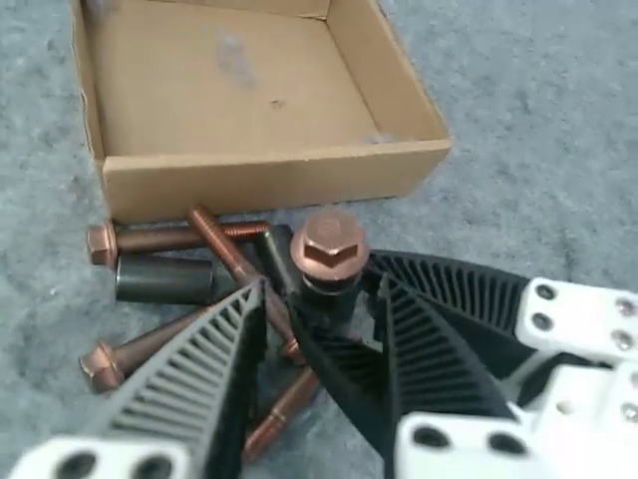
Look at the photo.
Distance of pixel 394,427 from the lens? Approximately 0.081 m
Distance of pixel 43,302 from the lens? Approximately 0.160 m
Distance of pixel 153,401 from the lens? Approximately 0.085 m
